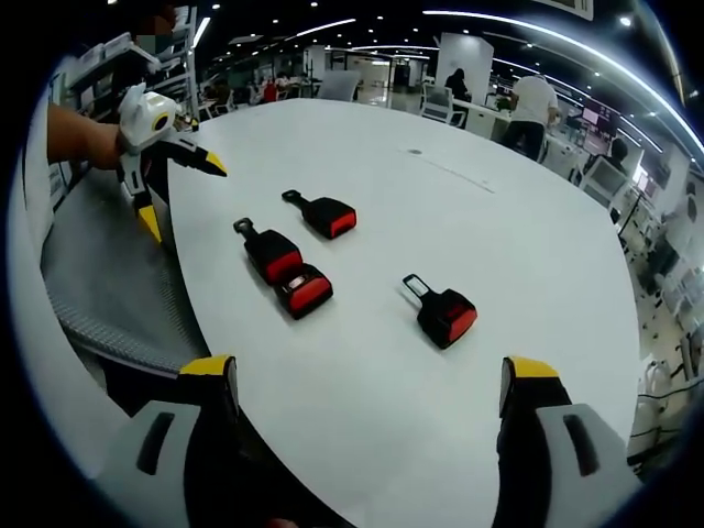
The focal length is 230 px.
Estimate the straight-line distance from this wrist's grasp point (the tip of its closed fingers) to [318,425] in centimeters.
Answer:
8.9

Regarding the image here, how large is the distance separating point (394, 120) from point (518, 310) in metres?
0.883

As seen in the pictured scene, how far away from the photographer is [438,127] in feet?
2.745

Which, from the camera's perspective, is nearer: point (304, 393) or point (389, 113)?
point (304, 393)

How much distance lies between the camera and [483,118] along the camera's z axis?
2.467 m

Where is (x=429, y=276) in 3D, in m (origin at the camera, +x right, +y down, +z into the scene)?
(0.090, 0.017, 0.286)

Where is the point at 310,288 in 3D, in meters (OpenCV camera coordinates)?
(-0.048, 0.026, 0.230)

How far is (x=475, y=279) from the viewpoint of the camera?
287 millimetres

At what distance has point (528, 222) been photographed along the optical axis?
420 millimetres

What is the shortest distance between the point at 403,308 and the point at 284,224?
0.713ft

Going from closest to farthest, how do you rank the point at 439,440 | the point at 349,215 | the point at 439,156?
1. the point at 439,440
2. the point at 349,215
3. the point at 439,156

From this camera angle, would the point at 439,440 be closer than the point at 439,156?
Yes

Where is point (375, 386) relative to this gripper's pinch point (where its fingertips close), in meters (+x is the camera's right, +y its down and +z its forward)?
(0.012, 0.049, 0.062)

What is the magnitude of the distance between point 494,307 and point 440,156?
50.3 centimetres

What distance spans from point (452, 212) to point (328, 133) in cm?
48.1

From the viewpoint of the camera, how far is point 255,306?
239mm

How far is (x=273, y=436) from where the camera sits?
0.146 m

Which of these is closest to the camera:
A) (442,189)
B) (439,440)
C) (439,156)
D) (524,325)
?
(439,440)

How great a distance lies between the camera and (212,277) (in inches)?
10.30

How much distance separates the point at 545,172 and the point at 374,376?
3.689 feet

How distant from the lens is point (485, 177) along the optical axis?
0.558 m

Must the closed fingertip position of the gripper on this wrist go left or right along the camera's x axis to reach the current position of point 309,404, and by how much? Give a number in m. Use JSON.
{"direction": "left", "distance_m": 0.046}

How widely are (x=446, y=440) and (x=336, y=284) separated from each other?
20.5 centimetres

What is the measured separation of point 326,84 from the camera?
1342 millimetres

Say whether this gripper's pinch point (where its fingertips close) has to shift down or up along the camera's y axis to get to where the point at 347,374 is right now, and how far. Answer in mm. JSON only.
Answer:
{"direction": "down", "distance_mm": 39}

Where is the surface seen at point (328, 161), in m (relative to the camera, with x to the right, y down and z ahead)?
(-0.069, -0.236, 0.502)

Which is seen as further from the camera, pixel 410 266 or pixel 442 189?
pixel 442 189
